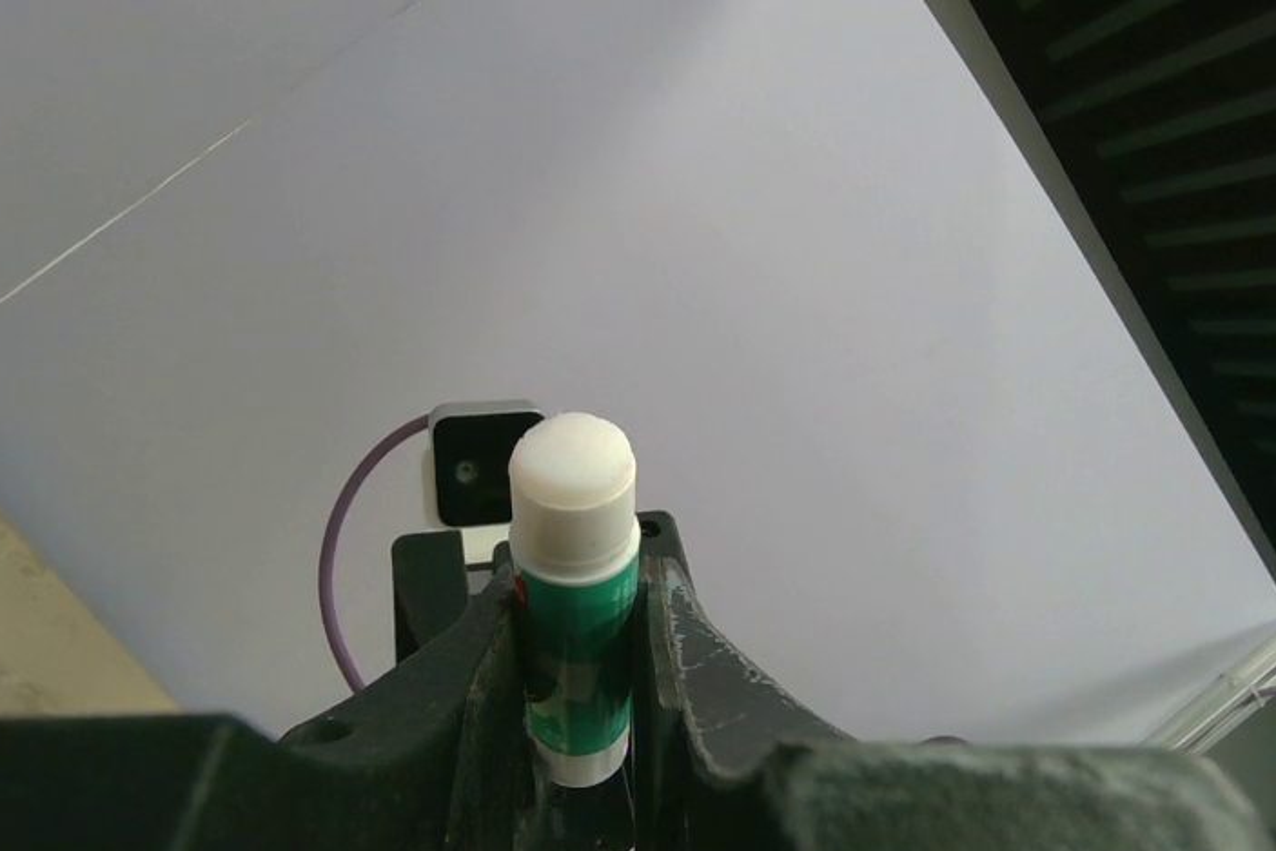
Q: What depth would a depth sensor at the camera report for the glue stick at (574, 536), in metres?
A: About 0.105 meters from the camera.
Q: need width of the glue stick at (574, 536)
I need it in metres.
A: Roughly 0.017 meters.
